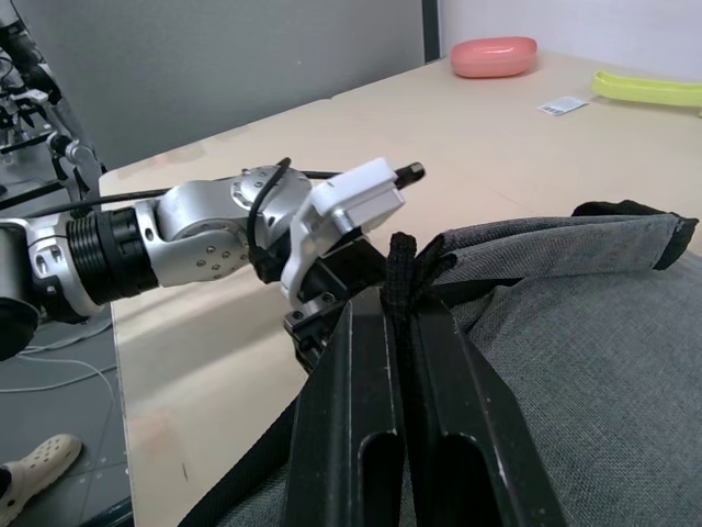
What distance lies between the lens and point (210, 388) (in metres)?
0.29

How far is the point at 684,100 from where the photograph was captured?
1.725 feet

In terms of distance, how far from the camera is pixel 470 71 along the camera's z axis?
73.1 centimetres

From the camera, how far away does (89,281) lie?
25.7cm

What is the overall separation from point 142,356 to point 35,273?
0.10 metres

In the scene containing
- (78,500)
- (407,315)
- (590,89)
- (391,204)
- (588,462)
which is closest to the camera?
(407,315)

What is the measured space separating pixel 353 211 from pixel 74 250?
17.7cm

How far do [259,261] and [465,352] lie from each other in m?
0.22

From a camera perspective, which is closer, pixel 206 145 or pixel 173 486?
pixel 173 486

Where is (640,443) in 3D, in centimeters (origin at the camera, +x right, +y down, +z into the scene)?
(7.8, 4.8, 11.4)

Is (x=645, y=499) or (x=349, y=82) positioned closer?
(x=645, y=499)

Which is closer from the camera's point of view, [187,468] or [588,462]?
[588,462]

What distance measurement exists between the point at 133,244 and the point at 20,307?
67 mm

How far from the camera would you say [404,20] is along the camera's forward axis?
0.84m

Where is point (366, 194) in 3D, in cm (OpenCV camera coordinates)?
(0.8, -3.0, 19.0)

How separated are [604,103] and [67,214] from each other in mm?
634

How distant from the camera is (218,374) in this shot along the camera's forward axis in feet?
0.99

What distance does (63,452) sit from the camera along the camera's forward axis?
102.5 cm

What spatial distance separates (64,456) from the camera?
3.362 feet

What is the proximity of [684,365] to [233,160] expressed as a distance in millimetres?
586

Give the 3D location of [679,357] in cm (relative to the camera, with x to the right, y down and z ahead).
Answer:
(9.9, 2.8, 12.7)

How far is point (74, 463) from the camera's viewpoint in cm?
104.9

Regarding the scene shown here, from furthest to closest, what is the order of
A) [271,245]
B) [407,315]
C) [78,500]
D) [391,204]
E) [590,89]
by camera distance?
[78,500] > [590,89] > [271,245] > [391,204] > [407,315]
